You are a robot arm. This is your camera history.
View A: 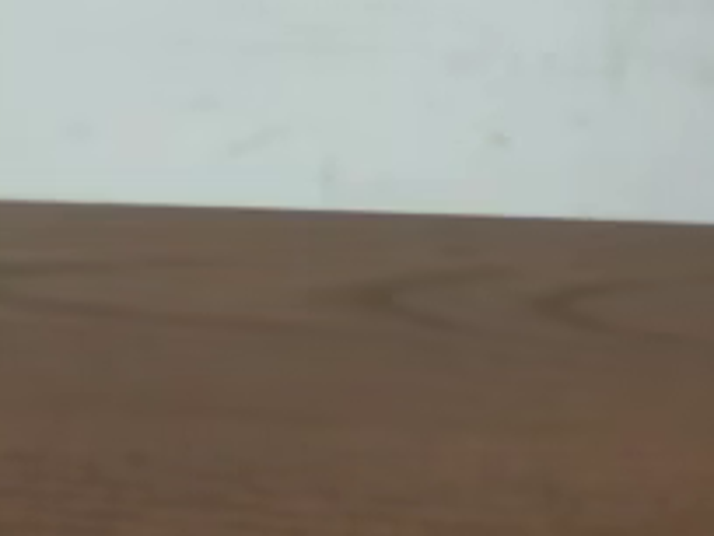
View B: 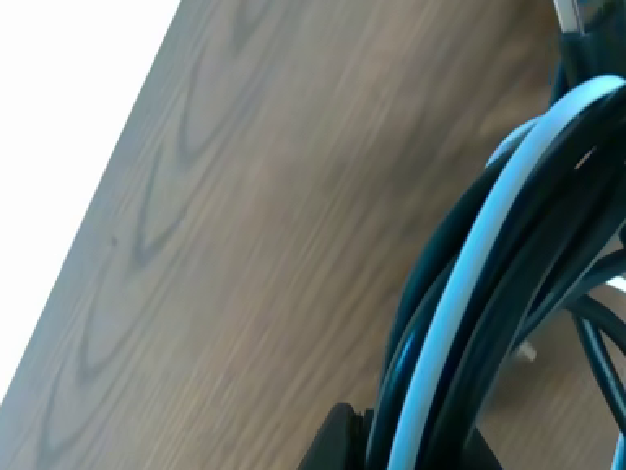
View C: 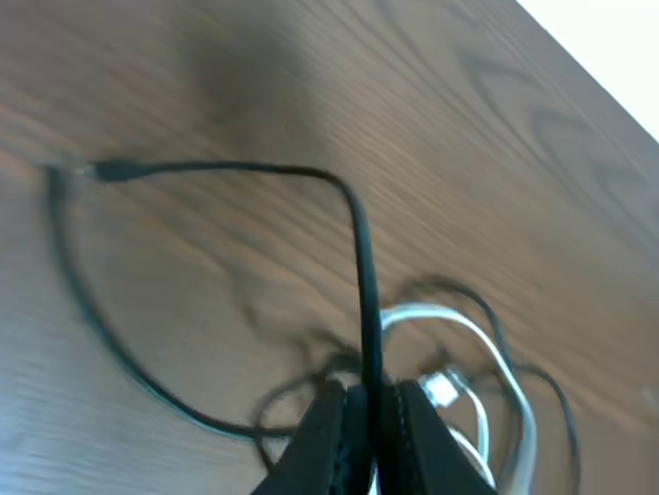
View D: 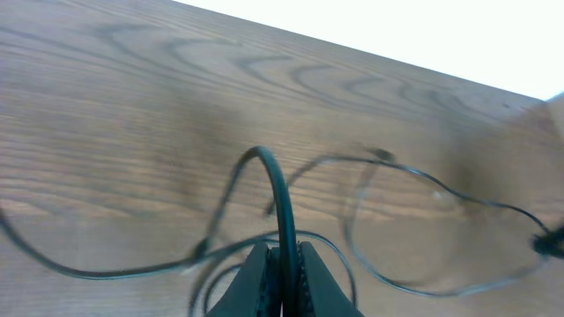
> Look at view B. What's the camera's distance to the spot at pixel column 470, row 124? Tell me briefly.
Maybe 11.5in.
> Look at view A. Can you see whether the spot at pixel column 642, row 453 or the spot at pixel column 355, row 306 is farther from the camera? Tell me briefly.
The spot at pixel column 355, row 306 is further away.
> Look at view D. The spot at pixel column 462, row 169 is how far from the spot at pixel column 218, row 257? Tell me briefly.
roughly 19.5in
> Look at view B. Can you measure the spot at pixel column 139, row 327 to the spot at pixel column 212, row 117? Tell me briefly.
6.8in
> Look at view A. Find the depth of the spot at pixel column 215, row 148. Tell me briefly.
That's 24.0in.
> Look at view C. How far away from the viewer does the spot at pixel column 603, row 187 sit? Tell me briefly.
Looks like 18.0in.
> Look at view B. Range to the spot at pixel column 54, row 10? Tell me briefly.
17.5in or so.
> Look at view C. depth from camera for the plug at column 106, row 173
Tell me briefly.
I'd say 9.7in.
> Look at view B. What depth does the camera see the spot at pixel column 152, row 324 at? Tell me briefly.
16.8in, roughly.
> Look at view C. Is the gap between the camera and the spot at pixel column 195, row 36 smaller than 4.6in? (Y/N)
N
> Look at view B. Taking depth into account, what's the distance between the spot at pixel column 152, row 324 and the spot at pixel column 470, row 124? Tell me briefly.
11.1in
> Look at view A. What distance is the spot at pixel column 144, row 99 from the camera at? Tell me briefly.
It's roughly 23.7in from the lens.
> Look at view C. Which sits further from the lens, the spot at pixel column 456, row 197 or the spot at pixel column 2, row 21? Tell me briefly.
The spot at pixel column 456, row 197 is more distant.
